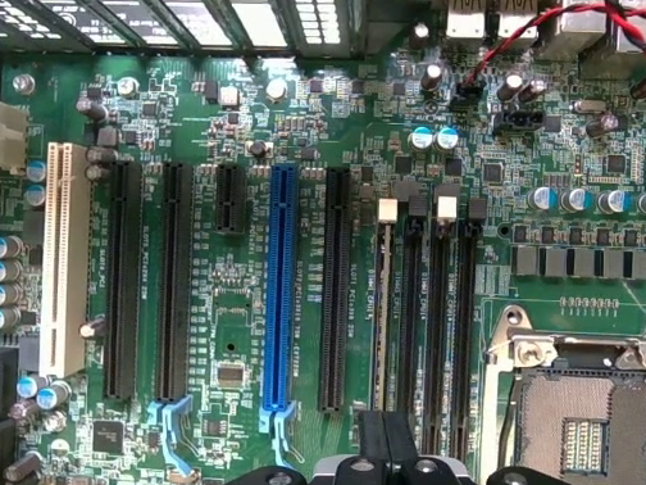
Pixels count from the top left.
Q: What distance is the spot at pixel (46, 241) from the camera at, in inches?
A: 7
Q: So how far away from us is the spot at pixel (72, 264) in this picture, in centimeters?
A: 19
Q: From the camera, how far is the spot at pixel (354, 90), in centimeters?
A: 19
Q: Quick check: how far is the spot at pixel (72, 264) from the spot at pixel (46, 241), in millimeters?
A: 12
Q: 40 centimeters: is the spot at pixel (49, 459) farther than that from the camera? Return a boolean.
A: false
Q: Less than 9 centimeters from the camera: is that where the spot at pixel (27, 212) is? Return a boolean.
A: false
